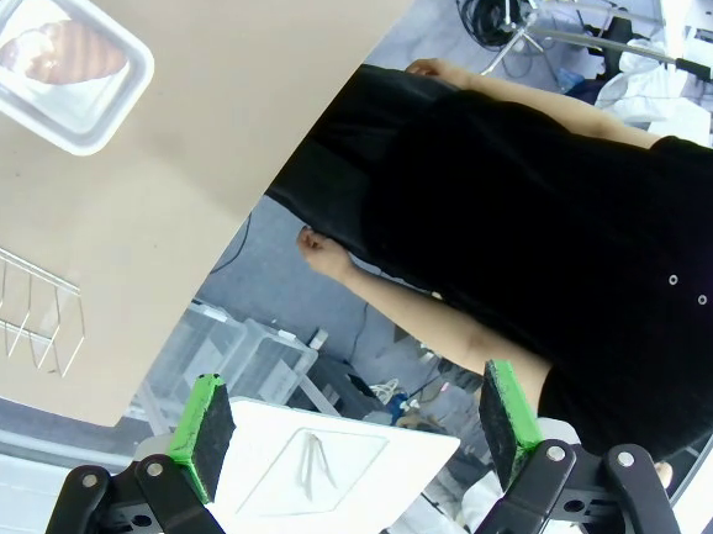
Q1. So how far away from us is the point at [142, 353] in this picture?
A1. 24 inches

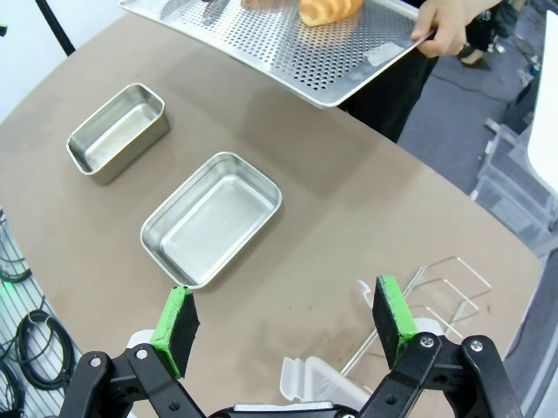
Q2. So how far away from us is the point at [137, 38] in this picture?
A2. 26 inches

